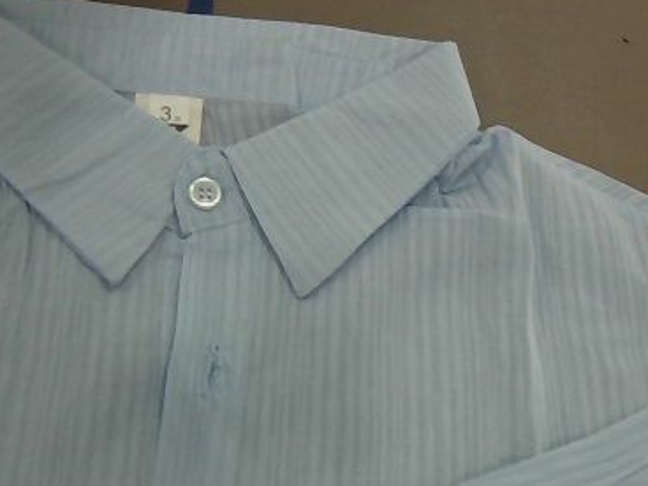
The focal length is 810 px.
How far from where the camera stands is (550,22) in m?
0.360

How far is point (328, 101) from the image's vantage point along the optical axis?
1.089ft

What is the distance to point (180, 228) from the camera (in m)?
0.302

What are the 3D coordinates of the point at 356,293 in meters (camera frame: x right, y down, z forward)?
(0.012, 0.018, 0.298)

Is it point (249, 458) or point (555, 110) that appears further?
point (555, 110)

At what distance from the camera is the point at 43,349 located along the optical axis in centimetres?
27.9

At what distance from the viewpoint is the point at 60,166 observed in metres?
0.307

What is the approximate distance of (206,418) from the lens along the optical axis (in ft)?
0.897

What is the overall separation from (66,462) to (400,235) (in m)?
0.141

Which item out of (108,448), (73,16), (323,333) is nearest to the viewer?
(108,448)

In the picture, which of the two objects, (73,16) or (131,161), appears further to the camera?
(73,16)

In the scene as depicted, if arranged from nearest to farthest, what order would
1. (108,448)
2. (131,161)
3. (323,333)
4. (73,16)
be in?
(108,448)
(323,333)
(131,161)
(73,16)

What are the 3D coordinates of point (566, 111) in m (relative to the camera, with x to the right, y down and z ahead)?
(0.102, -0.056, 0.341)

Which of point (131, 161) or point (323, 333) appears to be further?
point (131, 161)

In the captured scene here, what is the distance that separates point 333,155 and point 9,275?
124 mm

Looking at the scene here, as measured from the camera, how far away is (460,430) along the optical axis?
280mm

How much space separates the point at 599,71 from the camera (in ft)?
1.155

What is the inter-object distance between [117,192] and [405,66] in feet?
0.416

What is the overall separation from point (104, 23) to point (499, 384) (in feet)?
0.681

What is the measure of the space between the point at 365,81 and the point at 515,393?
0.140 meters

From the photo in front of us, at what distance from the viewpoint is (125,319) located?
0.937 ft

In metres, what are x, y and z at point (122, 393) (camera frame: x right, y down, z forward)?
(-0.067, 0.050, 0.275)

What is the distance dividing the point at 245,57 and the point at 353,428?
6.11 inches
